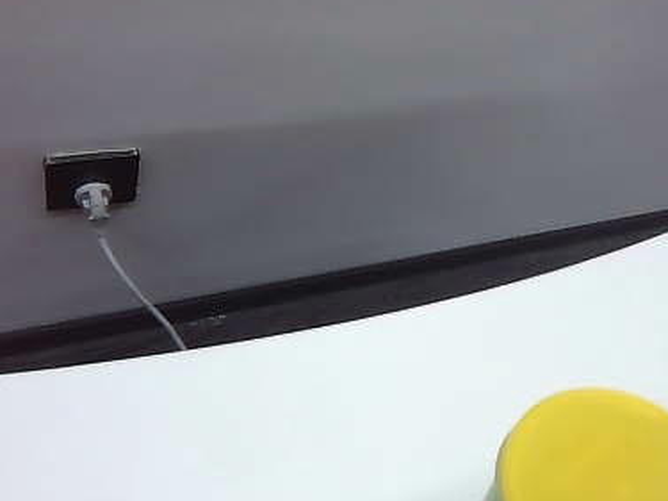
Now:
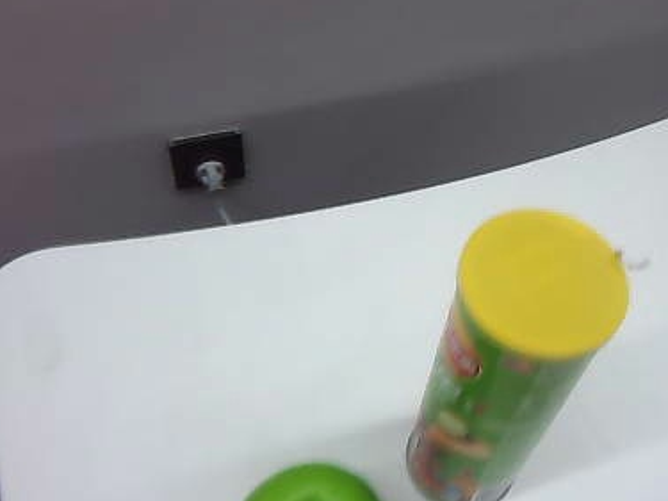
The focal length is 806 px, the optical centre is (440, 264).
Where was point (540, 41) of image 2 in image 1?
[491, 86]
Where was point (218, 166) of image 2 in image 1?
[104, 189]
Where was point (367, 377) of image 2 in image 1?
out of view
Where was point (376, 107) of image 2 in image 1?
[302, 138]
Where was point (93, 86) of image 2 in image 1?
out of view
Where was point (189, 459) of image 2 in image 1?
out of view
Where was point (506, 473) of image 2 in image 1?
out of view
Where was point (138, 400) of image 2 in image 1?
out of view
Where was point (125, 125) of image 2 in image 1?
out of view
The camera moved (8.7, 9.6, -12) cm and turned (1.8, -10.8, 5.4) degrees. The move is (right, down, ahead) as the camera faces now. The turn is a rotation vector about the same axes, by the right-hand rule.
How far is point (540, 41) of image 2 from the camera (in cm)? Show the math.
In image 1: (491, 86)
Lens distortion: small
Without the rotation = (491, 86) rotated by (-1.8, 10.8, -5.4) degrees = (630, 96)
Shift in x = 630 - 540 = 90 px
Pixels from centre = 630 - 440 = 190 px
Depth = (focal length × move right - pixels from centre × move ahead) / shift = (806 × 8.7 - 190 × (-12)) / 90 = (7012.2 - (-2280)) / 90 = 9292.2 / 90 = 103.2 cm
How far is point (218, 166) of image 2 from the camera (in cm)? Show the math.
In image 1: (104, 189)
Lens distortion: small
Without the rotation = (104, 189) rotated by (-1.8, 10.8, -5.4) degrees = (267, 241)
Shift in y = 241 - 166 = 75 px
Pixels from centre = 241 - 264 = -23 px
Depth = (focal length × move down - pixels from centre × move ahead) / shift = (806 × 9.6 - (-23) × (-12)) / 75 = (7737.6 - 276) / 75 = 7461.6 / 75 = 99.5 cm
